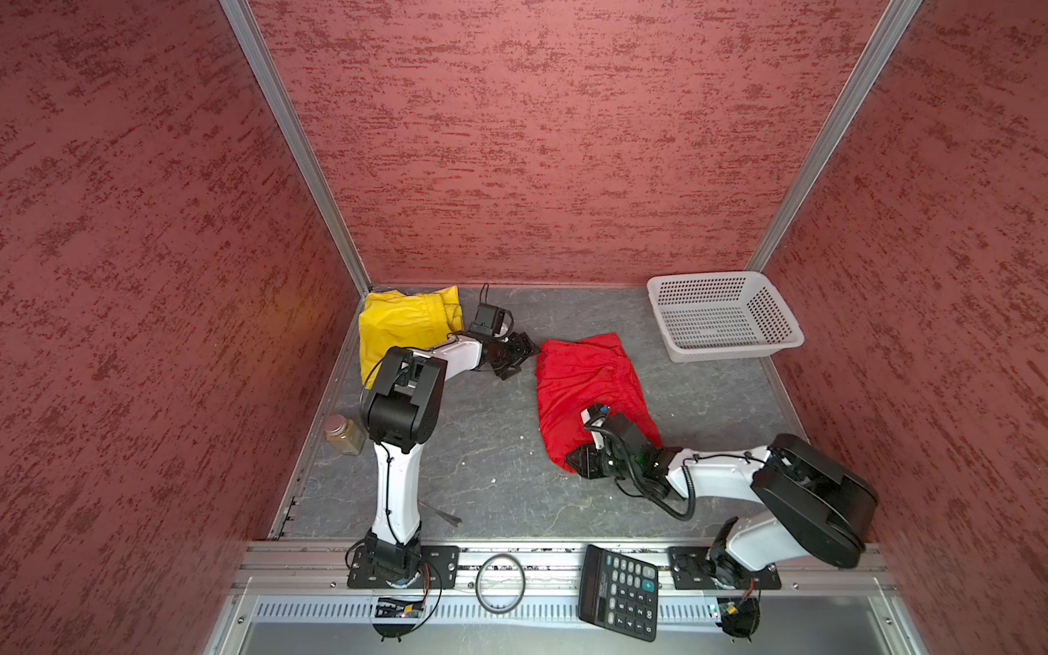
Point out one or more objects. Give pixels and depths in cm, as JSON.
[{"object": "white plastic basket", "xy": [701, 317], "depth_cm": 115.9}]
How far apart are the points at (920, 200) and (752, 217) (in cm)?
40.2
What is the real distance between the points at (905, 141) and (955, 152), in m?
0.109
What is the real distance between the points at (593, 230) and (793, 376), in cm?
65.8
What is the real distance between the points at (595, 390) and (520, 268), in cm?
45.6
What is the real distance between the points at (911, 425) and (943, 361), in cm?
13.3
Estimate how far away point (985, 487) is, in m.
0.597
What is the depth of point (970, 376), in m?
0.620
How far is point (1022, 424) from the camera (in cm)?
55.2
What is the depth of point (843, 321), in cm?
87.4
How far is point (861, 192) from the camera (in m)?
0.831
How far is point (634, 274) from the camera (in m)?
1.239
